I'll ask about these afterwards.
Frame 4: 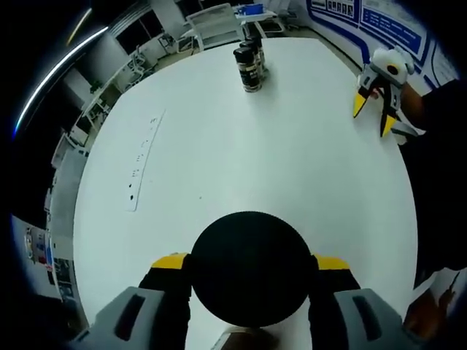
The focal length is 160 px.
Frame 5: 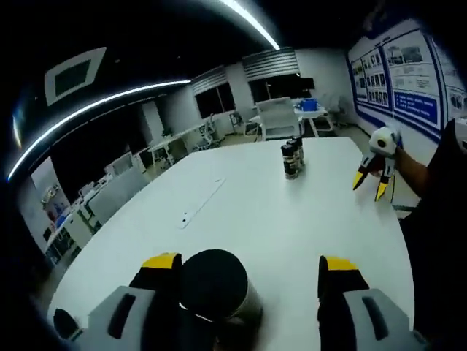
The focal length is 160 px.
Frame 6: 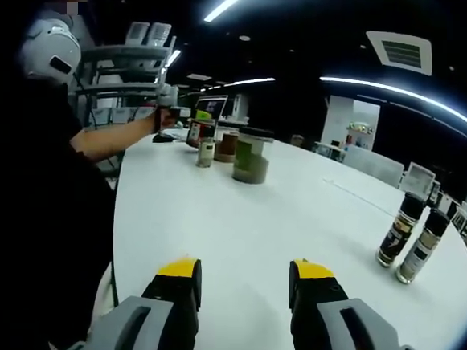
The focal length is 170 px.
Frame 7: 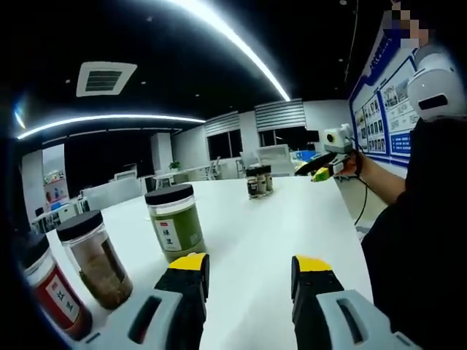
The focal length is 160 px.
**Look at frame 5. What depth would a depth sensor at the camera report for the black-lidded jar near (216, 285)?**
~13.6 cm.

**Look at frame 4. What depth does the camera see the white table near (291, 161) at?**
~23.2 cm.

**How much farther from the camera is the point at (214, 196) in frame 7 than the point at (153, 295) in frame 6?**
59.7 cm.

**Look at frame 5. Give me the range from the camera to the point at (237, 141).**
~374.0 cm.

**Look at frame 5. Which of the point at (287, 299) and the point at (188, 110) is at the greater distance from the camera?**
The point at (188, 110).

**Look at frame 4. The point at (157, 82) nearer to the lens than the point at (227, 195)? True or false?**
False.

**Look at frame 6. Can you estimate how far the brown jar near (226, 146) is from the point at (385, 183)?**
~87.7 cm.

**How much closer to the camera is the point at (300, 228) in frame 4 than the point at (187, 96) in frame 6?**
501.0 cm.

